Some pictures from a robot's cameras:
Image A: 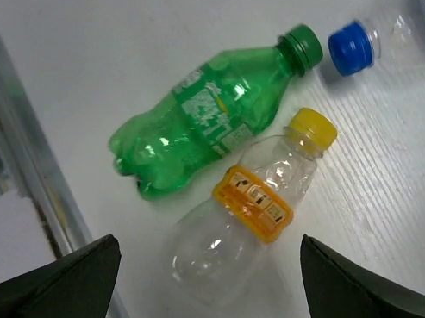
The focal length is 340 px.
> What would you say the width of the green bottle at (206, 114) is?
That'd be about 6 centimetres.
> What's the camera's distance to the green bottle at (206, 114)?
About 21 centimetres from the camera.
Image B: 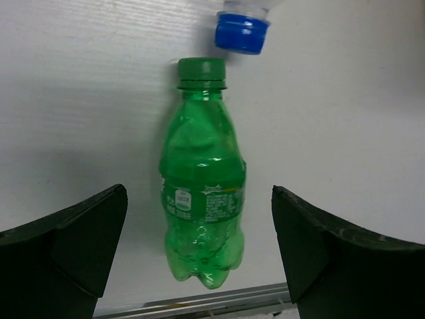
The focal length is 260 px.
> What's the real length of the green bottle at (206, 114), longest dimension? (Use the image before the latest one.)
Around 16 centimetres long.
